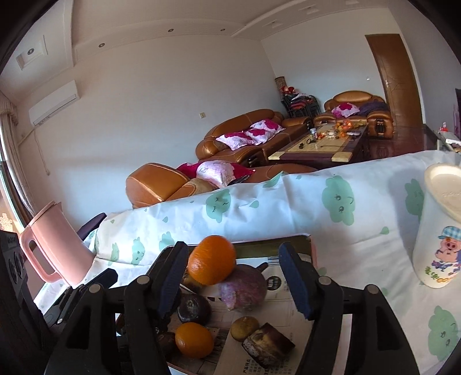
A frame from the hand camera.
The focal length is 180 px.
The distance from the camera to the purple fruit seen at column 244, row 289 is 140 mm.
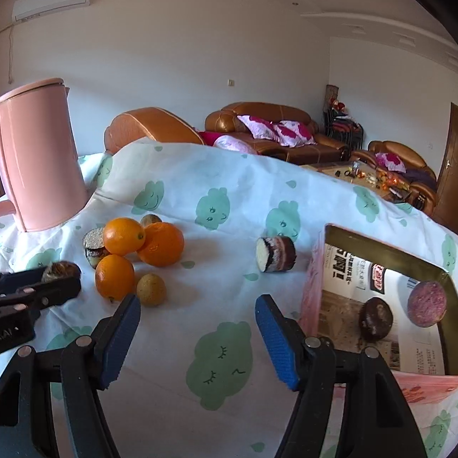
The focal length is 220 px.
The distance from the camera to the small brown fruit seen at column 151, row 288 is 166 mm.
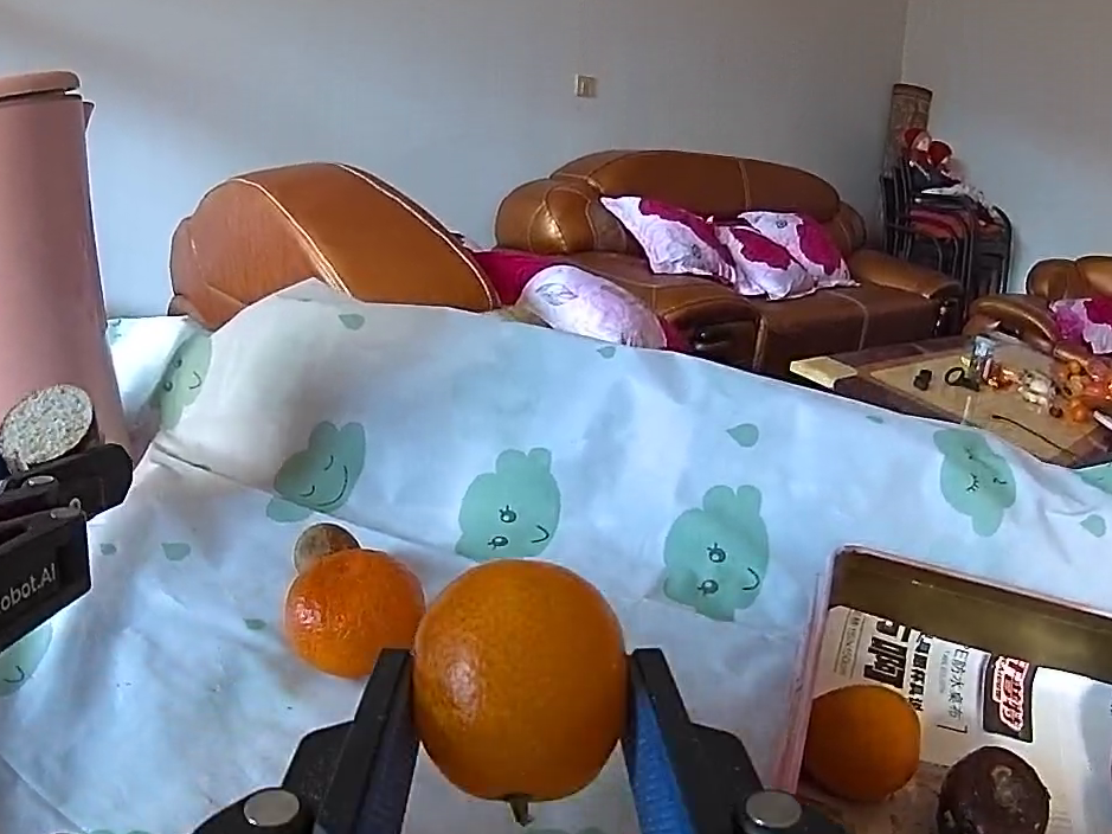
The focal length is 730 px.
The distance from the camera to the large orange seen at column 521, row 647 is 102 mm.
